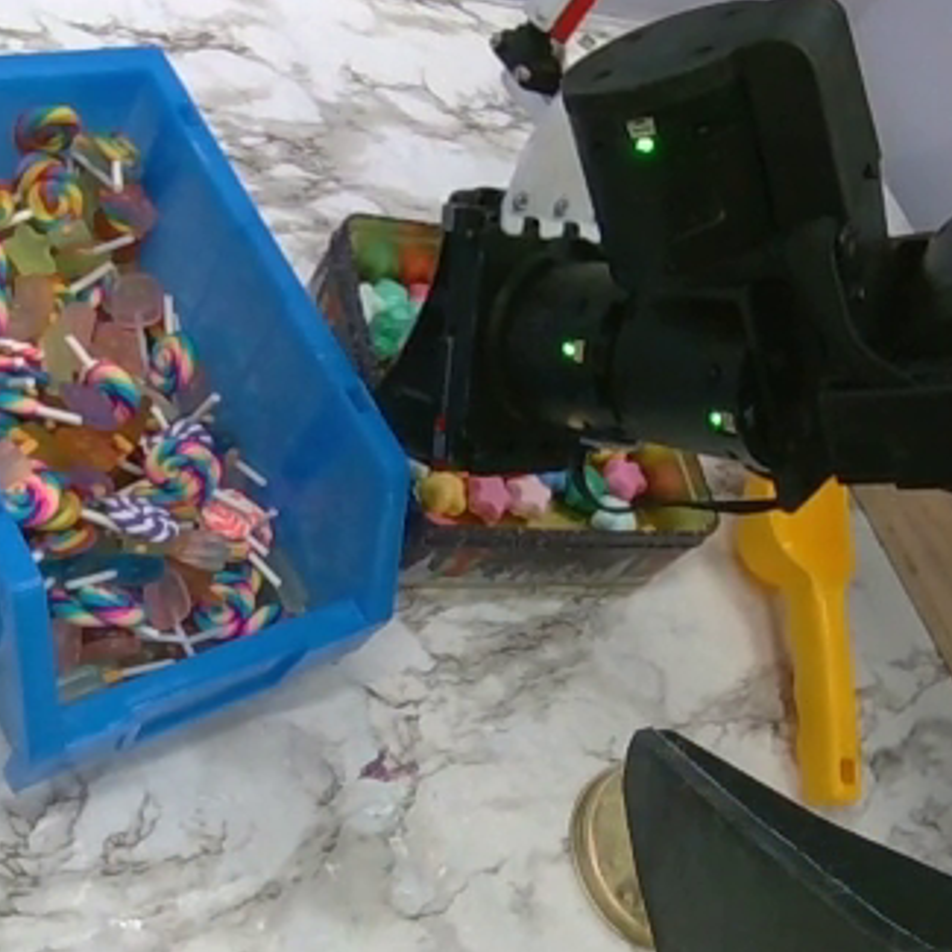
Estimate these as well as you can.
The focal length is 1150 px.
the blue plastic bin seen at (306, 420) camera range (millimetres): 433
